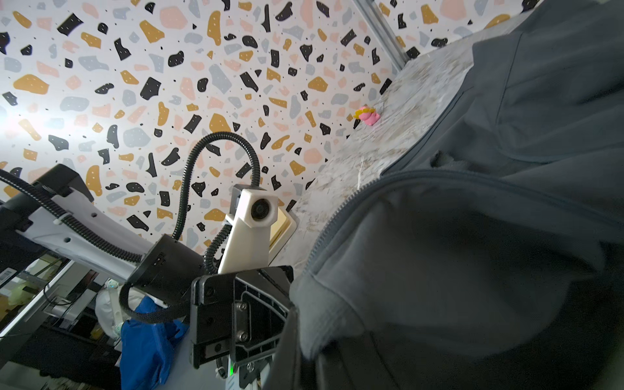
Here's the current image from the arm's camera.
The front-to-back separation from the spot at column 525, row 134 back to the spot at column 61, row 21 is 28 cm.
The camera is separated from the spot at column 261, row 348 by 8 cm.
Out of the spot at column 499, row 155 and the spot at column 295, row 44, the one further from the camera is the spot at column 295, row 44.
